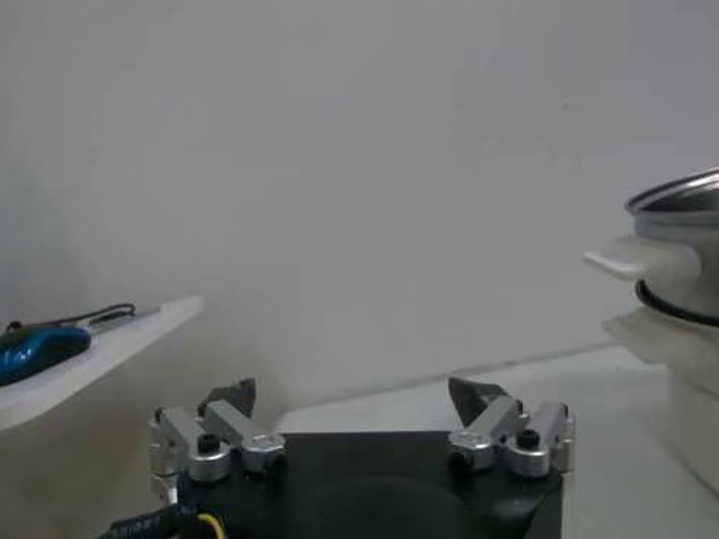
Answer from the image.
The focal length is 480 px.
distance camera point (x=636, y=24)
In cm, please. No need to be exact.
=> Close to 61 centimetres.
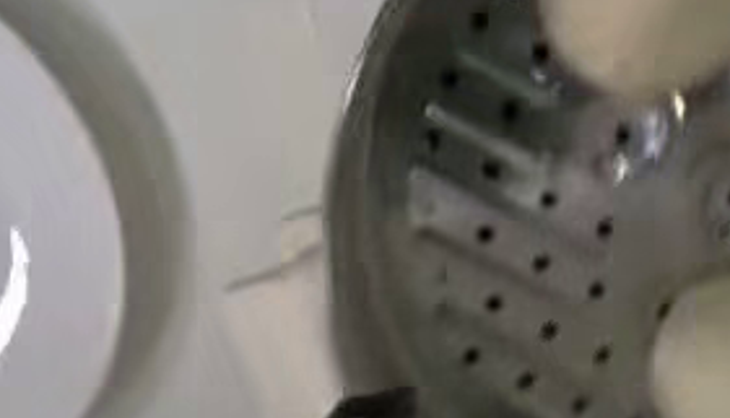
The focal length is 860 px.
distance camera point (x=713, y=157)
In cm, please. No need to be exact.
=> Close to 31 centimetres.
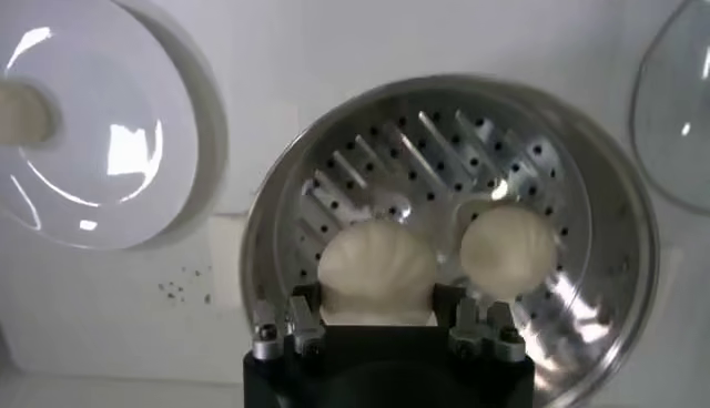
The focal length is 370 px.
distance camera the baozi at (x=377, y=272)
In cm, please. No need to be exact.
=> Close to 22 centimetres.
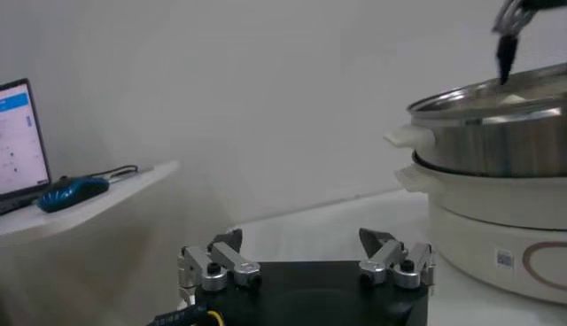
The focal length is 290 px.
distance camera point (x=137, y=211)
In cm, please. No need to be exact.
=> Close to 80 centimetres.
